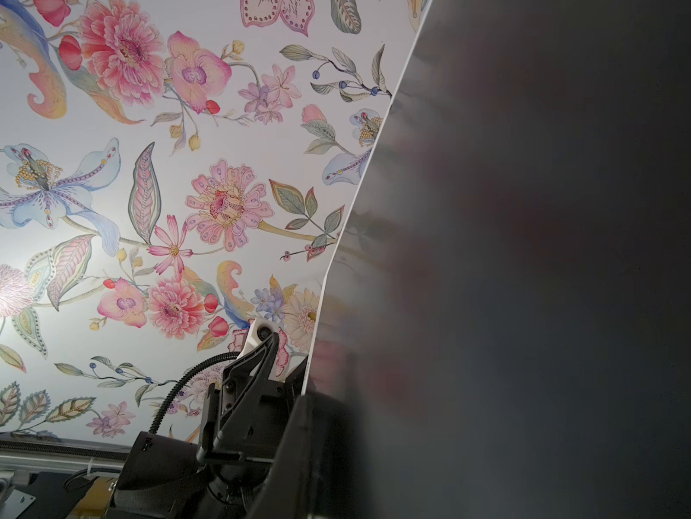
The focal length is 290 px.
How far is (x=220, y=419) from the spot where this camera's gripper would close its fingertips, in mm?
165

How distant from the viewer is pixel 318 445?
0.08 m

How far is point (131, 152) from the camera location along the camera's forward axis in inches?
17.36

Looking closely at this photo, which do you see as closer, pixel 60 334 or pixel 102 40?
pixel 102 40

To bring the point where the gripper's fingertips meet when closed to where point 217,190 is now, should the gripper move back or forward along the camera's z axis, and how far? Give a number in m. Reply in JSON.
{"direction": "forward", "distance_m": 0.392}

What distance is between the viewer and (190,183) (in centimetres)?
47.6

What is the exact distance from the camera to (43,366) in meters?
0.52

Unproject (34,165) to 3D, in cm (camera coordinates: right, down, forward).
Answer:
(-49.8, -13.9, 41.7)

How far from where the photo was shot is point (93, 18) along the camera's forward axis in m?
0.38

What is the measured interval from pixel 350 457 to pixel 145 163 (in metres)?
0.54

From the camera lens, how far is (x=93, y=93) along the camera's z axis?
0.41 meters

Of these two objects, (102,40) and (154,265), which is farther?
(154,265)

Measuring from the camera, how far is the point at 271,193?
1.680 feet

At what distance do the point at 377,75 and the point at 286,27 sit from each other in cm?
16.1

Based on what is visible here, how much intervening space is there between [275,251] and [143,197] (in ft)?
0.79

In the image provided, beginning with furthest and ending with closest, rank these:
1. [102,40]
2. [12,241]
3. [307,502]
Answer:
[12,241] > [102,40] > [307,502]

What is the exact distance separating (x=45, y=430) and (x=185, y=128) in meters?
0.66

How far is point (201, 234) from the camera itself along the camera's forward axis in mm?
507

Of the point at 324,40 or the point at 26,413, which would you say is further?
the point at 26,413

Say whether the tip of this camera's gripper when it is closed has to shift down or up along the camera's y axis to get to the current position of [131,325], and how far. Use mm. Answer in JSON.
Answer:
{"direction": "down", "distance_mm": 71}

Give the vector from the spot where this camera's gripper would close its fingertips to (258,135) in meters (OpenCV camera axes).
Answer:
(-0.141, -0.244, 0.379)

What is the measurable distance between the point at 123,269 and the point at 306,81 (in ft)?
1.47

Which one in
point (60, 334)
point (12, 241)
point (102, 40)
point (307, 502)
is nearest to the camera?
point (307, 502)

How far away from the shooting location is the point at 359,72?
0.48m

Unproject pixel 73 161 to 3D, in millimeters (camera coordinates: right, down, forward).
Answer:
(-442, -147, 427)

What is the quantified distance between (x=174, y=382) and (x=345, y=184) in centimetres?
52.3

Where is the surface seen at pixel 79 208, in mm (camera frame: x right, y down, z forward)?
(-452, -80, 450)
